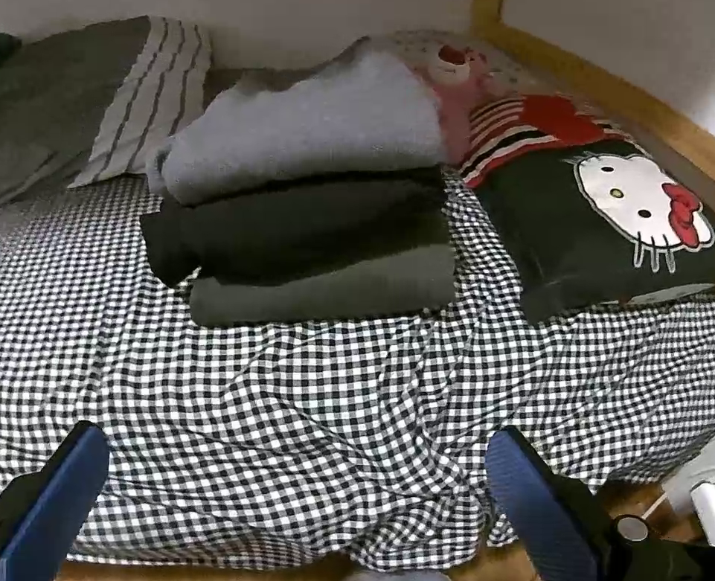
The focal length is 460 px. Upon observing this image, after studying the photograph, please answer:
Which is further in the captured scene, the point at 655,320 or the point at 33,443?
the point at 655,320

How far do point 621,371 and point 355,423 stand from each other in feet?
1.15

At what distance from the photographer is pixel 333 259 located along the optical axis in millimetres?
465

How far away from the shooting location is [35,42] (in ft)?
3.18

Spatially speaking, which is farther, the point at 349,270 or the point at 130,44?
the point at 130,44

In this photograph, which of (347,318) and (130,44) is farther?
(130,44)

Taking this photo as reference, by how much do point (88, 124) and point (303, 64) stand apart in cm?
78.6

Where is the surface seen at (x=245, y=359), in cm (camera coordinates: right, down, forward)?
(-11.8, 7.3, 47.2)

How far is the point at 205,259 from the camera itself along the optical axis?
45.2 cm

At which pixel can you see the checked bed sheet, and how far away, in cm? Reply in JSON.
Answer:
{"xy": [299, 411], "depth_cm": 44.4}

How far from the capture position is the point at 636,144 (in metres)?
0.72

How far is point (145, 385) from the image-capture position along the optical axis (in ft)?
1.44

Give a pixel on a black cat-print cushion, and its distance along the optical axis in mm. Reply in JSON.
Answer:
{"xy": [619, 225], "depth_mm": 547}

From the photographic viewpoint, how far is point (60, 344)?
17.85 inches

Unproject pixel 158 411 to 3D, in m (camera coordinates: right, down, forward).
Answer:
(-0.201, 0.124, 0.424)

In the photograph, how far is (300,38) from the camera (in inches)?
49.73

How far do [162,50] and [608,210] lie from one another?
3.573 ft

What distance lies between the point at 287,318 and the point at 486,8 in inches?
48.84

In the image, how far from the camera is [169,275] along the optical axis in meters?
0.48
